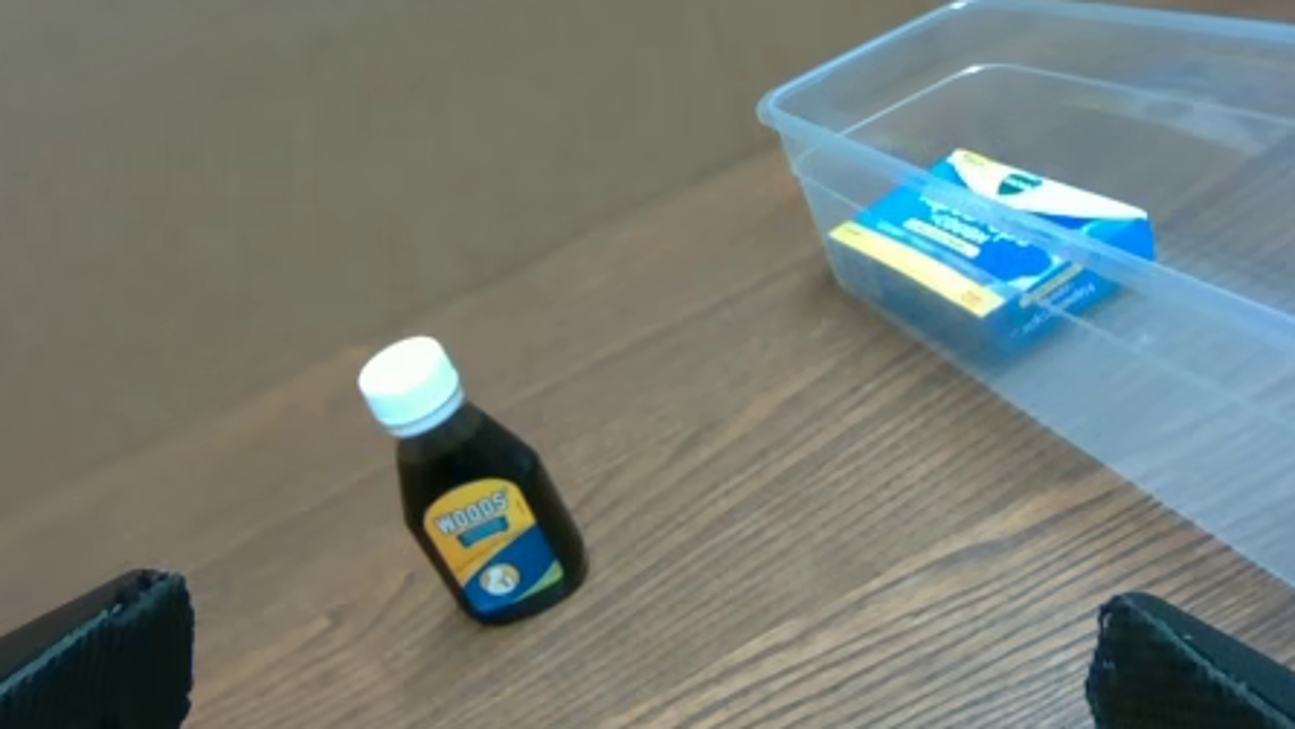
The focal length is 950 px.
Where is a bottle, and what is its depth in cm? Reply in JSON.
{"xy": [492, 524], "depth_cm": 32.6}
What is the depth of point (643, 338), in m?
0.491
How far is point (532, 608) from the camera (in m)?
0.346
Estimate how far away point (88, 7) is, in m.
0.497
